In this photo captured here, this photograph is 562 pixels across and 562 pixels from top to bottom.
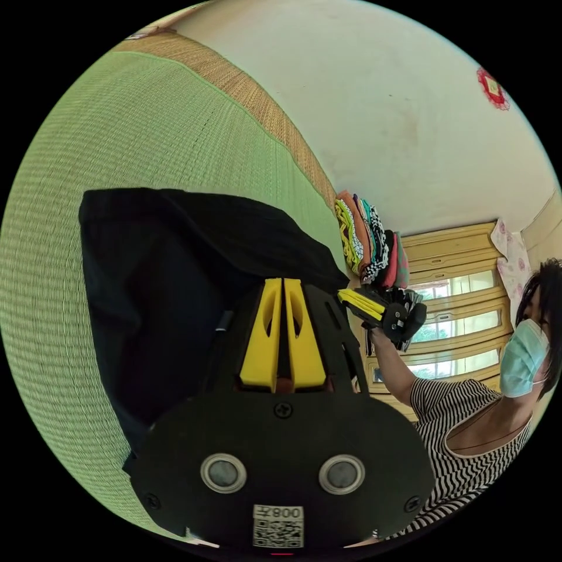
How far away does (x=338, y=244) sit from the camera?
65.9 cm

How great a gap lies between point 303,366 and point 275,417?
0.026 meters

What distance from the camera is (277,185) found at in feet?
0.973

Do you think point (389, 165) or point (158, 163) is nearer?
point (158, 163)

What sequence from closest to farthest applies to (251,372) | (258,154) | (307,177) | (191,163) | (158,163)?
(251,372) < (158,163) < (191,163) < (258,154) < (307,177)

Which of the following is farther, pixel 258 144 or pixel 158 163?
pixel 258 144

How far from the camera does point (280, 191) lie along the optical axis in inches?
11.87

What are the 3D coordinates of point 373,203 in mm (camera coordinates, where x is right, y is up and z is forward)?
(607, 556, 920)

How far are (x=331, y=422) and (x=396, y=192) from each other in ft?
3.916

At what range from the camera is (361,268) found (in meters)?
0.800

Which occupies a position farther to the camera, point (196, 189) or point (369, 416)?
point (196, 189)

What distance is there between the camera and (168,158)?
11.8cm

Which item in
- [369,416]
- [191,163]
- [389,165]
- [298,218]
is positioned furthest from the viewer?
[389,165]

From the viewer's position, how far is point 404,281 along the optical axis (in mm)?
959

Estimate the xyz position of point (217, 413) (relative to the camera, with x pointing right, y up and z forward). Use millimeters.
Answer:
(-23, -44, 45)

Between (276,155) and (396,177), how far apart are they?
0.797 m

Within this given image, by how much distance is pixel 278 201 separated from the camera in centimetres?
29.2

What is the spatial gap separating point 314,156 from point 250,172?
56.5 cm

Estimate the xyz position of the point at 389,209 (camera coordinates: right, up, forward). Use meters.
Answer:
(0.765, 0.559, 0.965)

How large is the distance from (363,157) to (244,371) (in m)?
0.916

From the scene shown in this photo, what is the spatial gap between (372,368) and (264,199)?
168.7cm

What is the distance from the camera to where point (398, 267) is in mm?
978

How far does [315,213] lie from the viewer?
46.5 centimetres
